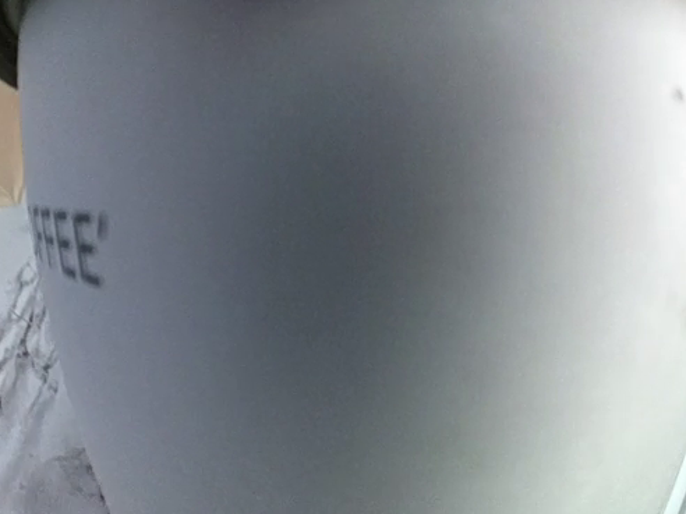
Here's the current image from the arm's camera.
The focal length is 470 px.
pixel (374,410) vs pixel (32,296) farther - Pixel (32,296)
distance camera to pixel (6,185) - 257 mm
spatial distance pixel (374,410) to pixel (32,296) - 275 mm
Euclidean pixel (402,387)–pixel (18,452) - 264 mm
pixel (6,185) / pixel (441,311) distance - 321 mm
